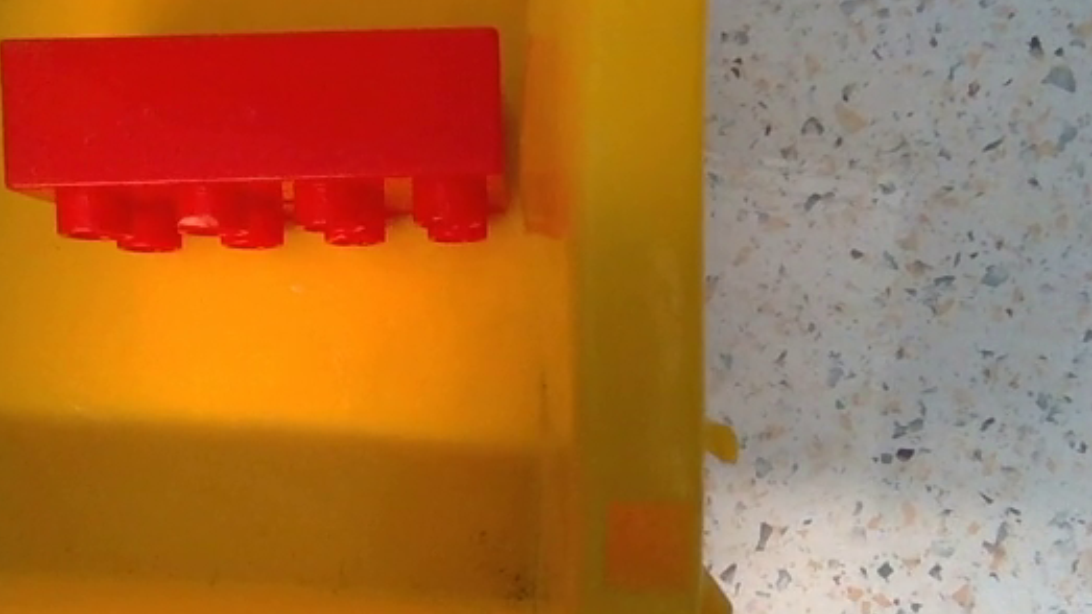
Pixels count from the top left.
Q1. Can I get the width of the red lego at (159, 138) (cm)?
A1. 3.0 centimetres wide.

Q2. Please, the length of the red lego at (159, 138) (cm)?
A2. It comes to about 6.6 centimetres.

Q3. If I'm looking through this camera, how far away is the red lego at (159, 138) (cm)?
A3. About 11.1 centimetres.

